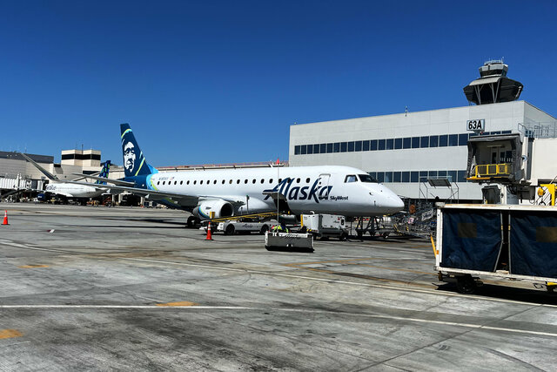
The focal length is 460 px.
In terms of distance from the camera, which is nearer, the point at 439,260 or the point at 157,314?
the point at 157,314

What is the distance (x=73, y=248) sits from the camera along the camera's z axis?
19.3 m

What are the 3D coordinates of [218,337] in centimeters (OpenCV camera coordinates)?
(-95, 237, 714)

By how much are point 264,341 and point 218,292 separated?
4011 millimetres

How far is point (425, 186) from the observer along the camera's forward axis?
2073 inches

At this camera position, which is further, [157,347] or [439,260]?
[439,260]

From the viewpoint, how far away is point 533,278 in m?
11.1

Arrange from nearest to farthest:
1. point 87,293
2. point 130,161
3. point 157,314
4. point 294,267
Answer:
point 157,314
point 87,293
point 294,267
point 130,161

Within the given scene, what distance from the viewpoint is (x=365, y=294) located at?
37.6ft

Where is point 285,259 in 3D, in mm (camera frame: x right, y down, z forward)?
(299, 2959, 18438)

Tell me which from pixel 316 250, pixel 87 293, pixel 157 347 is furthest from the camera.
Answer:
pixel 316 250

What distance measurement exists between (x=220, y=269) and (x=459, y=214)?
24.2 feet

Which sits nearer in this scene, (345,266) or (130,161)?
(345,266)

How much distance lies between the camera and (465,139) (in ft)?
165

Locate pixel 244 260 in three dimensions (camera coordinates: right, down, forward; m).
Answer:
(-1.31, 2.82, 17.34)

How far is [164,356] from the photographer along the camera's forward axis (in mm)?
6156

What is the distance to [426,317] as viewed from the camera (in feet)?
29.9

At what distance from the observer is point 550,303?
11.2 m

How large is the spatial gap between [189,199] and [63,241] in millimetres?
14608

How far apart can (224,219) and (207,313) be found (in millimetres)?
22973

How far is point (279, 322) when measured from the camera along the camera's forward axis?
26.9ft

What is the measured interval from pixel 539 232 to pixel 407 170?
44494mm

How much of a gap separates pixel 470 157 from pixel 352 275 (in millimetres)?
22087
